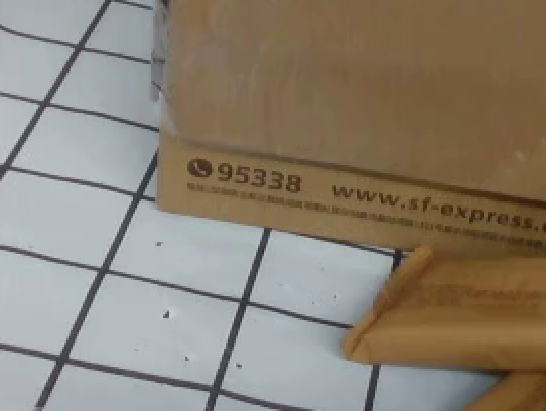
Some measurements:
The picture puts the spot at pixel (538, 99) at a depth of 40.0 cm.
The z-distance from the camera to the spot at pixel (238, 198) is 45.3 cm.
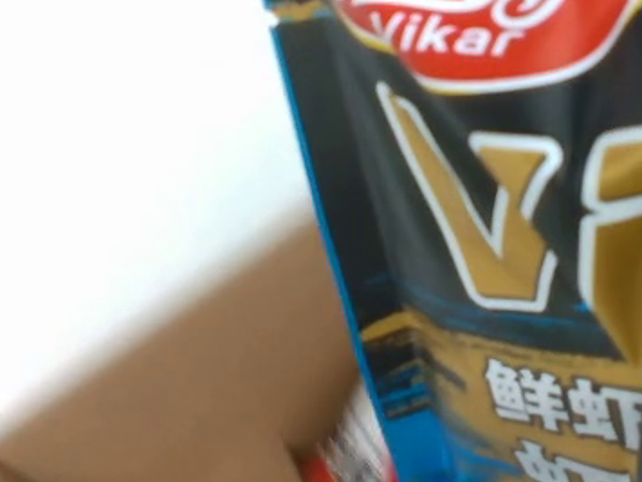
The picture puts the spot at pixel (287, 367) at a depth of 55.3 cm.
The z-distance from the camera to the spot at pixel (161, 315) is 51.1 cm.
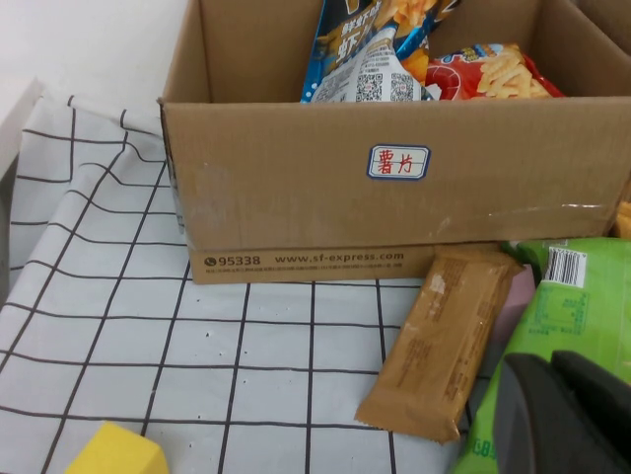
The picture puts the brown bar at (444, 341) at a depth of 37.2 cm.
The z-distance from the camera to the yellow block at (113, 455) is 31.4 cm.
